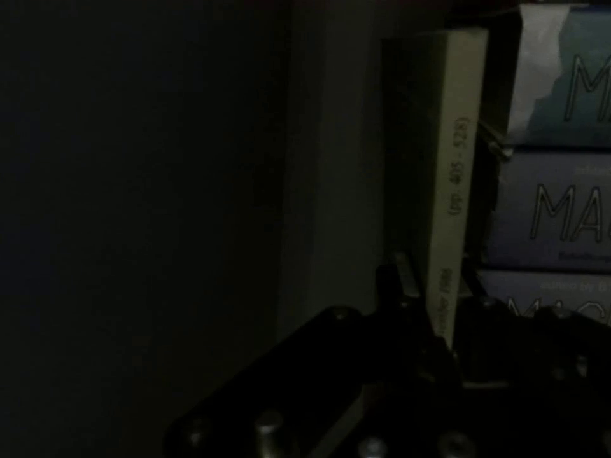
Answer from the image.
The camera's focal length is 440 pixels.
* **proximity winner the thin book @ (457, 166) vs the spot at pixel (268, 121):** The thin book @ (457, 166).
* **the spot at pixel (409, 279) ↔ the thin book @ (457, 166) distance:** 4.5 cm.
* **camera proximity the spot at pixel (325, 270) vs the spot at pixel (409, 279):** The spot at pixel (409, 279).
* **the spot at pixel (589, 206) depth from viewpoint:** 13.7 cm.
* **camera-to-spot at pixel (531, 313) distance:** 15.7 cm.
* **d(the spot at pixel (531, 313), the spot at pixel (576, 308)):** 1.6 cm.
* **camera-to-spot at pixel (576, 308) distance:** 15.3 cm.
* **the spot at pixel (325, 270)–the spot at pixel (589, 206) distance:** 22.1 cm.
